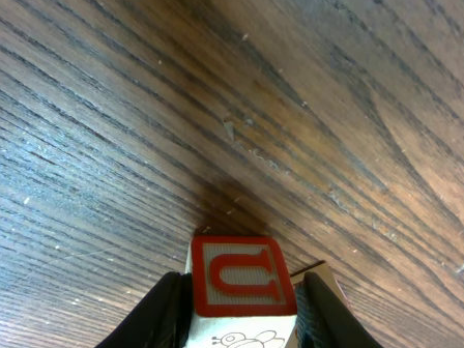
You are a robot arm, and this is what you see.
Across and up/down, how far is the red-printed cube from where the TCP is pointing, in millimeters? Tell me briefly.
Adjust 4 mm to the right and 4 mm up.
